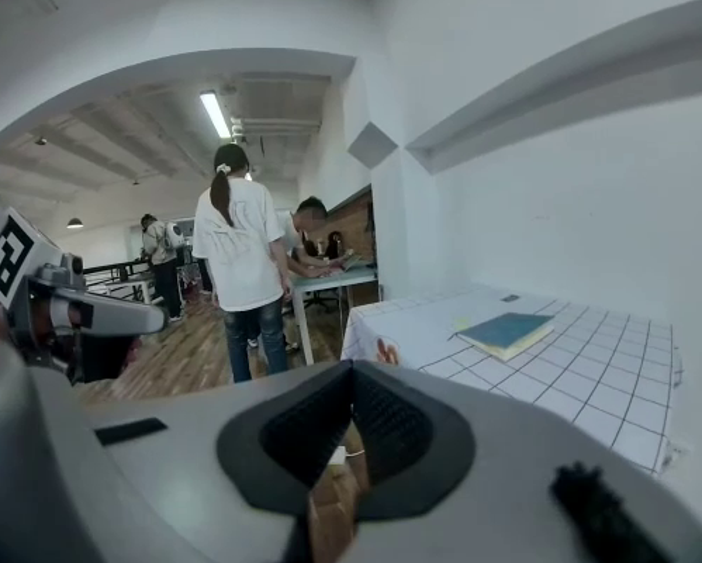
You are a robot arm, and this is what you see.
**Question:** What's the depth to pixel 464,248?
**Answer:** 940mm

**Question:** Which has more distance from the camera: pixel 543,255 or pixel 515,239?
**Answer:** Pixel 515,239

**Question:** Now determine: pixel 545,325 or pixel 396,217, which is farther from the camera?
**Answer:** Pixel 396,217

